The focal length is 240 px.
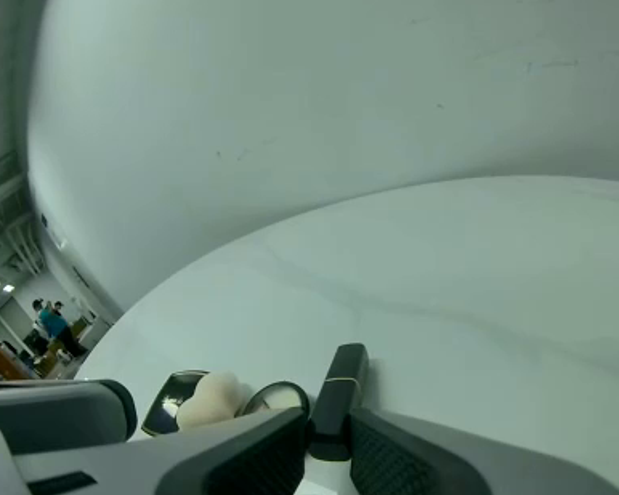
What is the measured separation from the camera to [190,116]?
1.967ft

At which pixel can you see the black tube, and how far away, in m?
(339,380), 0.119 m

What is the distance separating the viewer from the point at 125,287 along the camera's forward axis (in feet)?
5.477

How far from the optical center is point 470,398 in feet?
0.328

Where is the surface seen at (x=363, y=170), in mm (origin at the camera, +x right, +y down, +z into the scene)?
(105, -156, 480)

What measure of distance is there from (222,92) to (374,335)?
2.013 feet

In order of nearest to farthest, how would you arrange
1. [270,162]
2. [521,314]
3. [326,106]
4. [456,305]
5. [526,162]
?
[521,314] < [456,305] < [526,162] < [326,106] < [270,162]

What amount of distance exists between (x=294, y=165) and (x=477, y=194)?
376mm

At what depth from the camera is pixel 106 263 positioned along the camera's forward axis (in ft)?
5.335

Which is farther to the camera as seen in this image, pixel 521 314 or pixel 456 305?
pixel 456 305

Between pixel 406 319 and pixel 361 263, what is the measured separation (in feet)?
0.360

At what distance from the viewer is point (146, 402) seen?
0.707 feet

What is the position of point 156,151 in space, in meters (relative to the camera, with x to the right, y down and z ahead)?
(-0.495, -0.325, 0.728)

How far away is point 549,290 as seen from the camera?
0.130 m

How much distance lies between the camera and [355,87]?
1.339 feet

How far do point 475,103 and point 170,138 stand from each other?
2.488ft

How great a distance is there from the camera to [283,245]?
0.439 m

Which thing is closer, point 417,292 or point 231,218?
point 417,292
